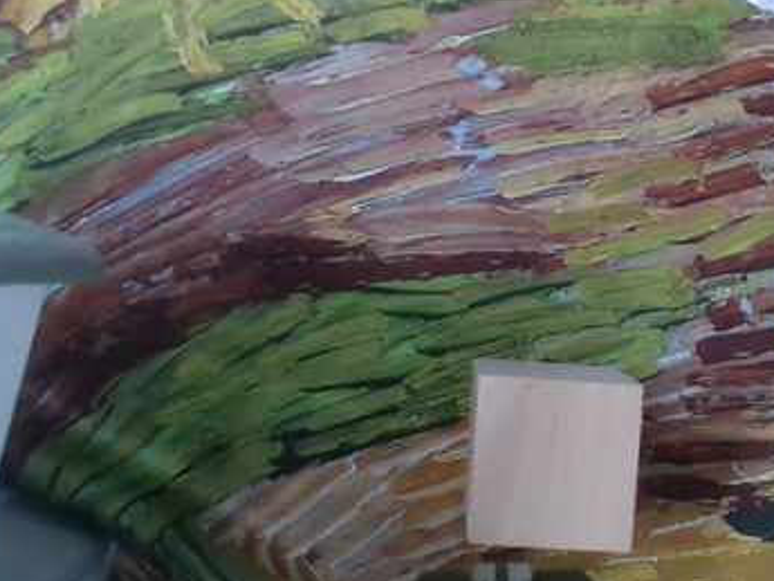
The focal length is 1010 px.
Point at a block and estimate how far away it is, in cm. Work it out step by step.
Location: (555, 425)
Edges: (471, 451), (635, 461)
Size in pixels = sqrt((635 - 471)^2 + (461 - 451)^2) = 164 px
True size ≈ 5.9 cm
Distance = focal length * true size / size in pixels = 1010 * 5.9 / 164 = 36.3 cm
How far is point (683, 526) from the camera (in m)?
0.421
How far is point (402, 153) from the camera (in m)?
0.410
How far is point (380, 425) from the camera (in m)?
0.413
